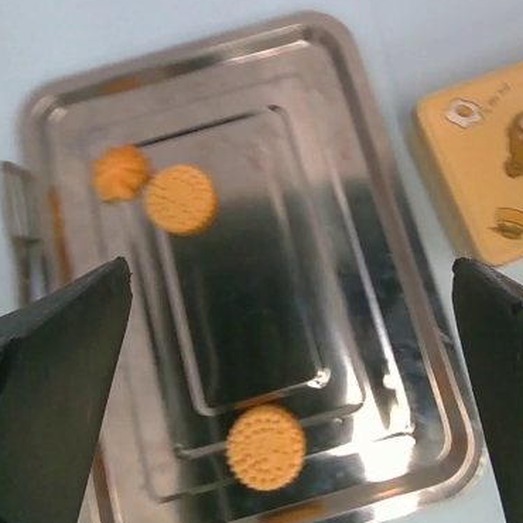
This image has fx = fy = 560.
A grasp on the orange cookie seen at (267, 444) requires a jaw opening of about 48 mm.
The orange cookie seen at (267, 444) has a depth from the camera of 340 mm.
